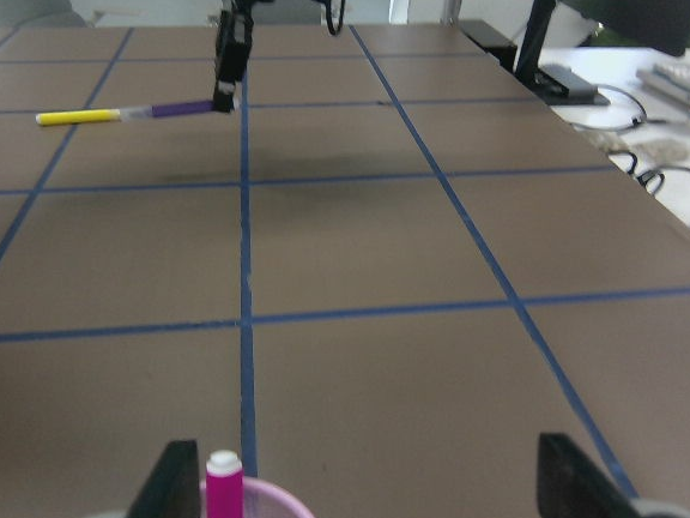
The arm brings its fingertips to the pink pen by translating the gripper 50 millimetres left, 30 millimetres down and 47 millimetres forward.
